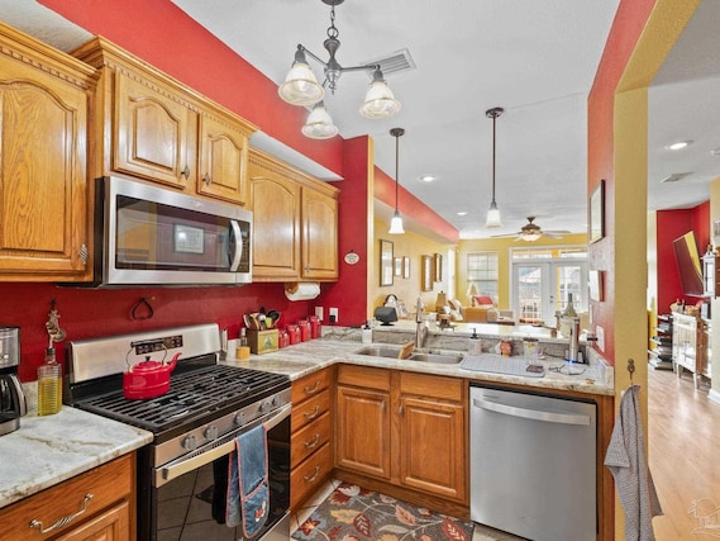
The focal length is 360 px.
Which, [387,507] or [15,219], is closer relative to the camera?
[15,219]

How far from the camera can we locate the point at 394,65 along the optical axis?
7.06ft

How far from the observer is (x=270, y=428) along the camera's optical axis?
1.78 metres

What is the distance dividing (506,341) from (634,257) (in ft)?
3.50

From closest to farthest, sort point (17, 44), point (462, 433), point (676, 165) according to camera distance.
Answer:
point (17, 44)
point (462, 433)
point (676, 165)

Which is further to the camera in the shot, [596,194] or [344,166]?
[344,166]

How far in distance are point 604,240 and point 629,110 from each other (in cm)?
65

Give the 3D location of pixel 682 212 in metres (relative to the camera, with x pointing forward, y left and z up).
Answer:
(5.86, -5.15, 0.93)

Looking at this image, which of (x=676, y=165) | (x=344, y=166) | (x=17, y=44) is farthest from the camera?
(x=676, y=165)

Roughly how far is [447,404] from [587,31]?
215cm

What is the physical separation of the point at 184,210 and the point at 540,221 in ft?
26.0

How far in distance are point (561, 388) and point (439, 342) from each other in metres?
1.04

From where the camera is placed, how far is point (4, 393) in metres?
1.25

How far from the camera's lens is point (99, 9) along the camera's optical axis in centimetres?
146

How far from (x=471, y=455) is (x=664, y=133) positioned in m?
3.01

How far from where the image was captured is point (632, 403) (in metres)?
1.61

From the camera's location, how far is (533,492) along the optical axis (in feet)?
6.35

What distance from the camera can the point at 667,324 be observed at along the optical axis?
5747mm

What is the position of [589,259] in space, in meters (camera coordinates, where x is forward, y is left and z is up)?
(2.50, -1.57, 0.08)

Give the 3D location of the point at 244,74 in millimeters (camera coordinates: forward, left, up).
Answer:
(2200, 705, 1198)

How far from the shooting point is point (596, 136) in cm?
223

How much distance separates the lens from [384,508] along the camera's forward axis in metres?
2.24

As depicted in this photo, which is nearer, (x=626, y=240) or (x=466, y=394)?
(x=626, y=240)
